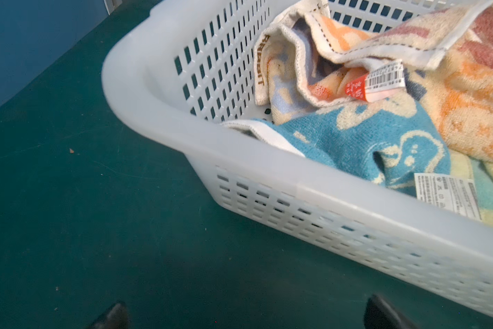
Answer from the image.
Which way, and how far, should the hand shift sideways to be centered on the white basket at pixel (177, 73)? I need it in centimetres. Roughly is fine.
left: 3cm
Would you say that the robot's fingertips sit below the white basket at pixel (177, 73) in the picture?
yes
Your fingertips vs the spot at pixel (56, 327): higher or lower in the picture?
higher
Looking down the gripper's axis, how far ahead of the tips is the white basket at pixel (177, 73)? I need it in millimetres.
66mm
